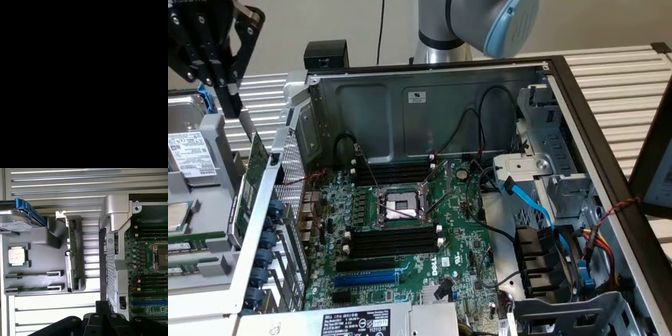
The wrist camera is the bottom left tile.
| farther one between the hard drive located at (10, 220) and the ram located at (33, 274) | ram |
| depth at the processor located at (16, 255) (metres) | 0.367 |
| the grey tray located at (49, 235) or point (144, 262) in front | grey tray located at (49, 235) |
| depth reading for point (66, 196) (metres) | 0.393 |
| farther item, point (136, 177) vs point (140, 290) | point (136, 177) |
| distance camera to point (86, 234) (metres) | 0.384 |
